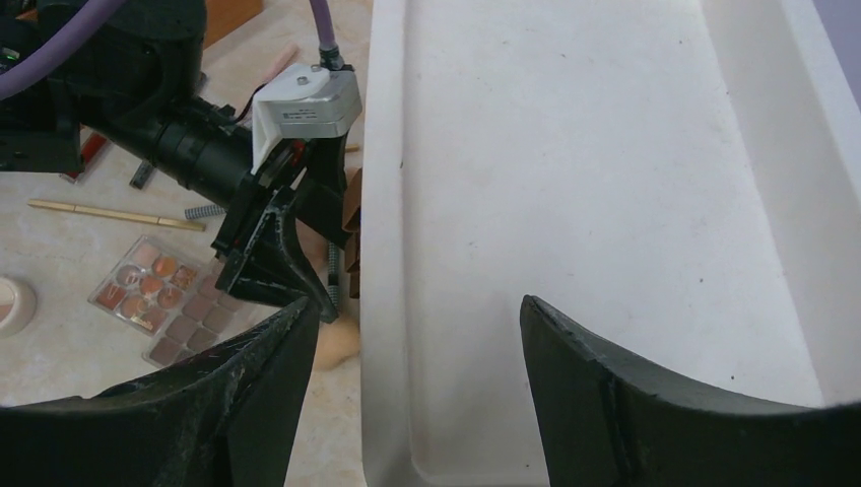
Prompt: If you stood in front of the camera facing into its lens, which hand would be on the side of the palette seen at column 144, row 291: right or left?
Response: right

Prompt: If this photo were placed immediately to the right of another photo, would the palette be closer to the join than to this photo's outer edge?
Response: yes

